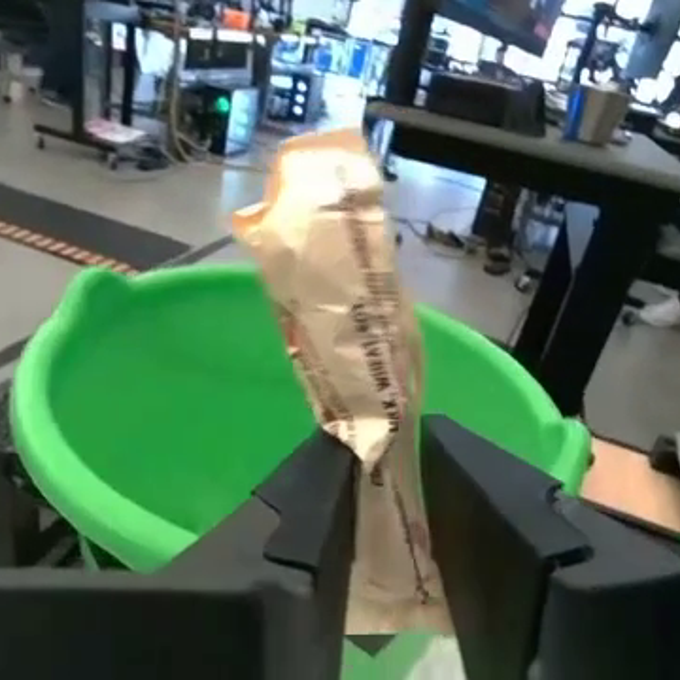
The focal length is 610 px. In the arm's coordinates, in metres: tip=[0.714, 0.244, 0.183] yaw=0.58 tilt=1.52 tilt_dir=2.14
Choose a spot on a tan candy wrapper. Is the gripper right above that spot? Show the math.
Tan candy wrapper: at (344, 323)
Spot straight below the gripper: (384, 453)
Offset right in the picture: about -0.012 m
Offset up in the picture: about -0.004 m
Picture right, in the arm's axes = (cos(yaw), sin(yaw)) = (cos(0.58), sin(0.58)) = (0.836, 0.548)
Picture up, in the arm's axes = (-sin(yaw), cos(yaw)) = (-0.548, 0.836)
Move = offset right * picture right + offset up * picture up = -0.012 * (0.836, 0.548) + (-0.004) * (-0.548, 0.836) = (-0.008, -0.010) m
Target = tip + move = (0.714, 0.244) + (-0.008, -0.010) = (0.706, 0.234) m
Distance to move = sqrt((-0.008)^2 + (-0.010)^2) = 0.013 m
Lined up (within 0.02 m)? 0.013 < 0.02, so yes
